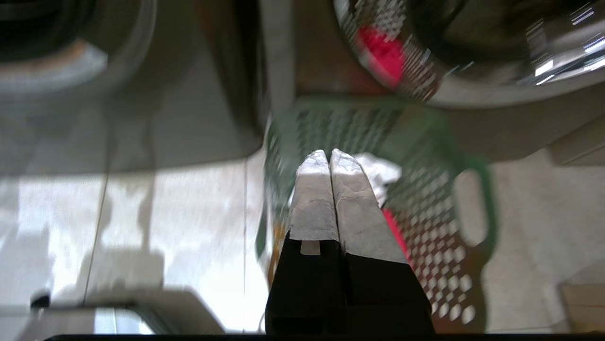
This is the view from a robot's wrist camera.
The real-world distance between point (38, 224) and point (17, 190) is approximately 11 cm.
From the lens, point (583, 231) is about 76 cm away.
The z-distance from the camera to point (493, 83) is 48 cm.
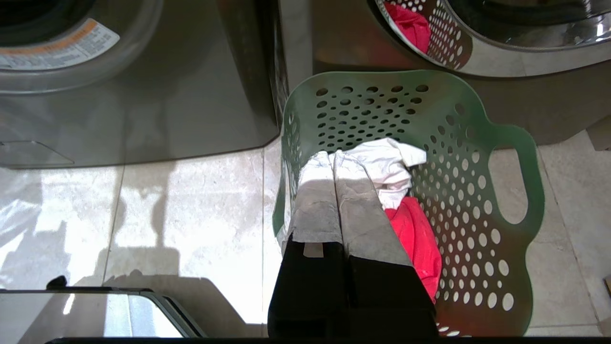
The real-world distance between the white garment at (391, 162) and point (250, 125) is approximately 30 cm.
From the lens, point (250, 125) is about 65 cm away.
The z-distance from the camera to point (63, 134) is 56 cm.
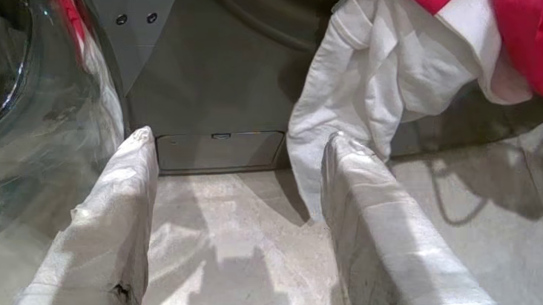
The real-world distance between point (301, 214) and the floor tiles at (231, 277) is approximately 14 cm.
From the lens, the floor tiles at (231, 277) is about 68 cm away.
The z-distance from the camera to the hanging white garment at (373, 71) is 34 cm.
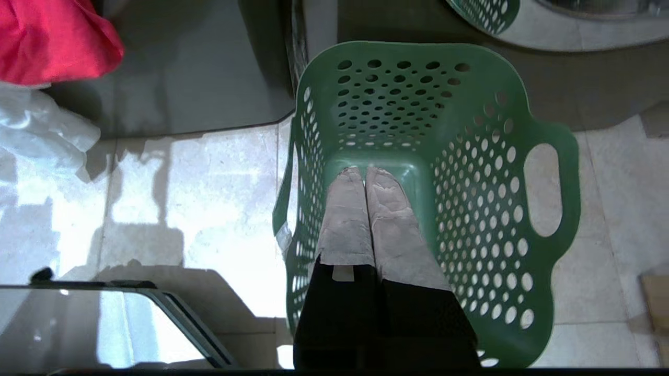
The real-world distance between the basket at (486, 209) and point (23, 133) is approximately 68 cm.
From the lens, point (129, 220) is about 66 cm away.
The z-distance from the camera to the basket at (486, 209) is 47 cm.
